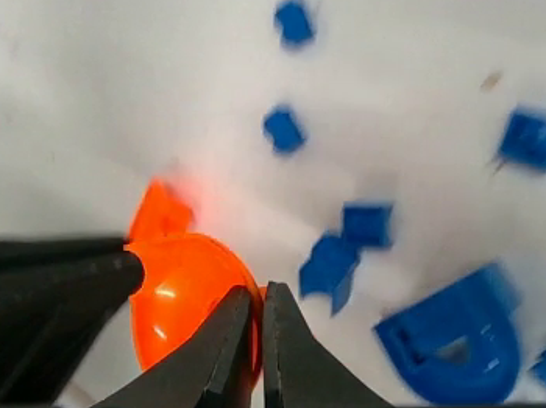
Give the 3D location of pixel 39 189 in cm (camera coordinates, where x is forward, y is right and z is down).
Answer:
(32.3, -12.2, -0.8)

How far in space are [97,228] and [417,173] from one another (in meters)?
0.163

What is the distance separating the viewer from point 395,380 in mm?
217

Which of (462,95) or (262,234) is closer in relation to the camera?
(462,95)

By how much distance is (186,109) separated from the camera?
0.865ft

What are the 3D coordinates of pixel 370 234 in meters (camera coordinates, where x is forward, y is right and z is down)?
(0.211, 0.033, 0.010)

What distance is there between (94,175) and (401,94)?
159 mm

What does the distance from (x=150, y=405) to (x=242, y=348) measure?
26mm

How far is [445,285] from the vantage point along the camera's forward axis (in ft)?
0.672

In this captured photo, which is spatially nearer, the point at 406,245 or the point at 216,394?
the point at 216,394

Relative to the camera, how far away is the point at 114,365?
11.75 inches

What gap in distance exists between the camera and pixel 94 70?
294 mm

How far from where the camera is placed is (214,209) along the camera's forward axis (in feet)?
0.848

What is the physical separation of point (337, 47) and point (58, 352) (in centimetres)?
14.8

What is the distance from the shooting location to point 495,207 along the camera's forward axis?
0.194 m

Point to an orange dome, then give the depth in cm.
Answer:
(183, 291), 16.2 cm

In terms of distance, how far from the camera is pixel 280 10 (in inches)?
8.94

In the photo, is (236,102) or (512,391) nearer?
(512,391)
